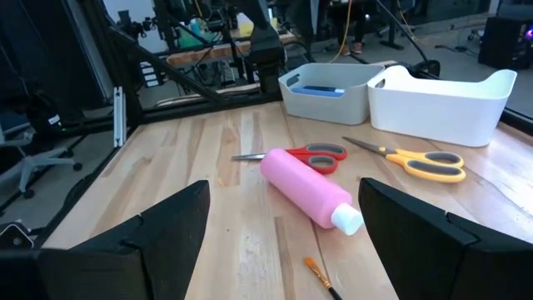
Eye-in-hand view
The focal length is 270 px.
[request] Would the larger white bin at pixel (443, 111) sit on the right once the photo is rotated through 180 degrees?
[reply] no
[request] Is the larger white bin at pixel (443, 111) closer to the image's left edge than to its right edge?
[reply] no
